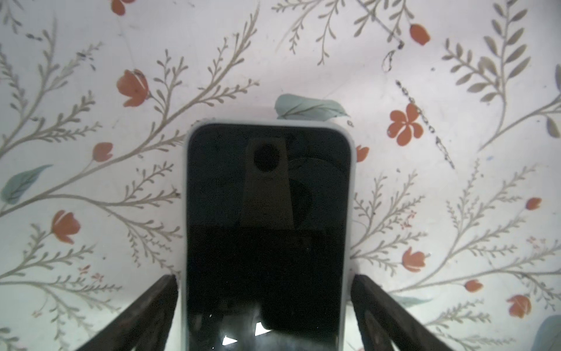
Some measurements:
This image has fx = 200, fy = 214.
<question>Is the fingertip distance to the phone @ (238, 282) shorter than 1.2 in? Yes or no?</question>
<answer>Yes</answer>
